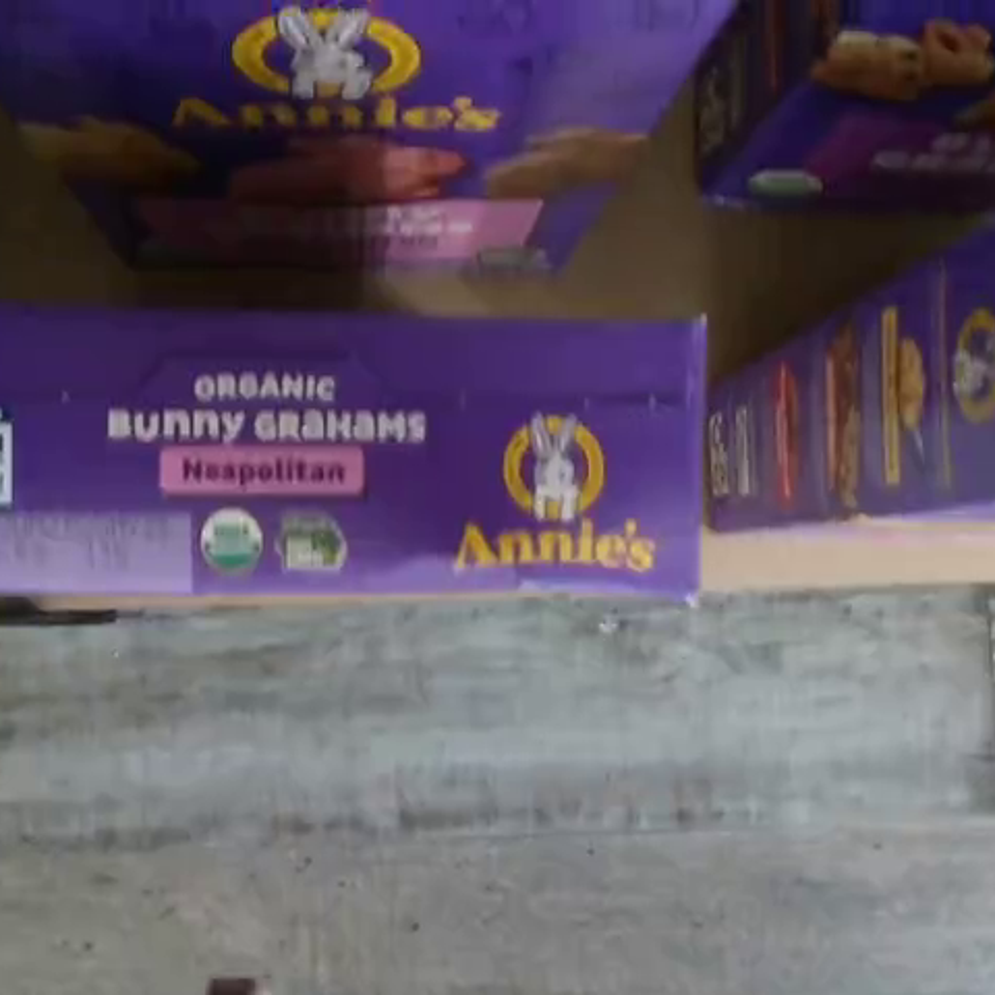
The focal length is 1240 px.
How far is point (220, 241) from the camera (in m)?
0.360
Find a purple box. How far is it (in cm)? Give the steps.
Pixel: (141, 455)
Edge pixels: (264, 595), (268, 313)
Size in the image = sqrt((268 - 264)**2 + (595 - 313)**2) = 282 px
Real size ~ 4.4 cm
Depth = focal length * real size / size in the image = 1240 * 4.4 / 282 = 19.3 cm
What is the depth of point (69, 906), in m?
0.463
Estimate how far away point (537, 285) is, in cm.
39.7
